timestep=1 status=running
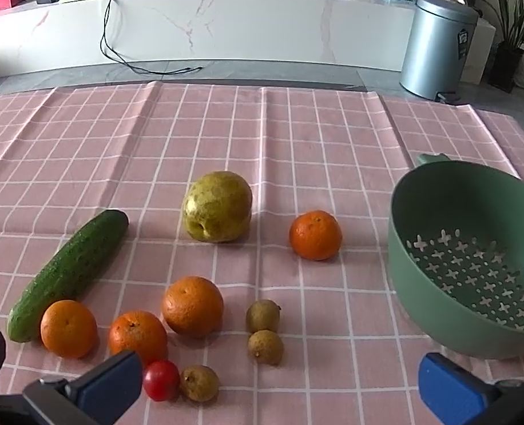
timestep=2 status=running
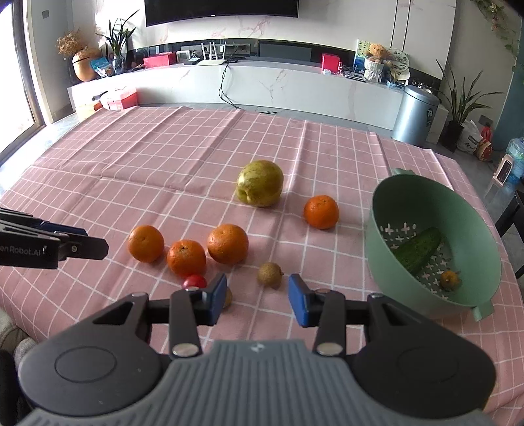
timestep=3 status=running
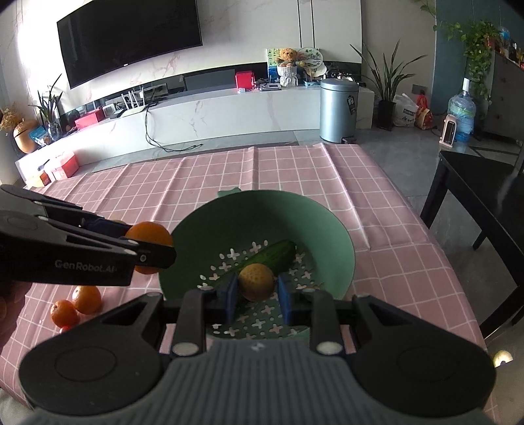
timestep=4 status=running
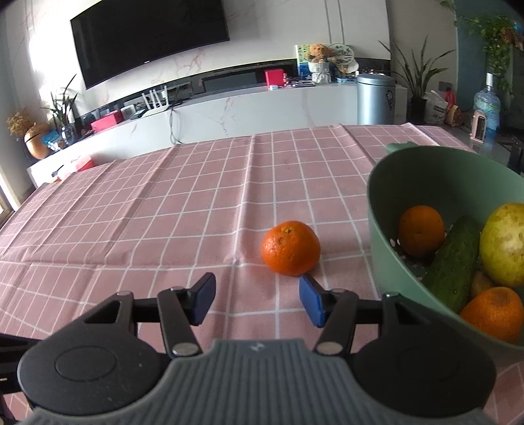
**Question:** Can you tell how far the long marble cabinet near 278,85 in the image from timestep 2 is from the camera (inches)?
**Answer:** 60.1

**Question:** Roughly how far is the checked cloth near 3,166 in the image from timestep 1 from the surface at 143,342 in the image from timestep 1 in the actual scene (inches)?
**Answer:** 14.3

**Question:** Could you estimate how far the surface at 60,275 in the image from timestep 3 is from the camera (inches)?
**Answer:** 3.2

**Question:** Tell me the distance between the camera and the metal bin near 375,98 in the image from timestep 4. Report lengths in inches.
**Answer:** 47.0

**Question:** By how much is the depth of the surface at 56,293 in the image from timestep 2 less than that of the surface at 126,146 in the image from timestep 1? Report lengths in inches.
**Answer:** 11.1

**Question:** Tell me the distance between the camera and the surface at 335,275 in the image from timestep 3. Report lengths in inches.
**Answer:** 9.9

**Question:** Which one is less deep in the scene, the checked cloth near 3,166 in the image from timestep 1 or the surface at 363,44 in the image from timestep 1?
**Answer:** checked cloth near 3,166 in the image from timestep 1

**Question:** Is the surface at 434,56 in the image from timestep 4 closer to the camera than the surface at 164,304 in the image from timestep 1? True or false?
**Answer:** False

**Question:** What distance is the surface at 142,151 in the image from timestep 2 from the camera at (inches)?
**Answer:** 18.0

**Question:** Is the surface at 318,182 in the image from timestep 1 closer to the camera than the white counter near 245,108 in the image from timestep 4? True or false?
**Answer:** True

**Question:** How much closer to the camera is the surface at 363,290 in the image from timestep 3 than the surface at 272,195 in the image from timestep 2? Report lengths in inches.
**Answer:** 1.8

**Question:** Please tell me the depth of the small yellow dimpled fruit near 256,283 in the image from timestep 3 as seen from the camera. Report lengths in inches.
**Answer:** 5.5

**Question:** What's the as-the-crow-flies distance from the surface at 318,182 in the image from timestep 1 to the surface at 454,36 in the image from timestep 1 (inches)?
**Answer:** 51.4

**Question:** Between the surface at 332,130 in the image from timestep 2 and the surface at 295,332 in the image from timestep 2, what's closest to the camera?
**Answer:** surface at 295,332 in the image from timestep 2

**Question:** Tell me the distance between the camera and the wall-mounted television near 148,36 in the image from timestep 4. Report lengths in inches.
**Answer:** 48.2

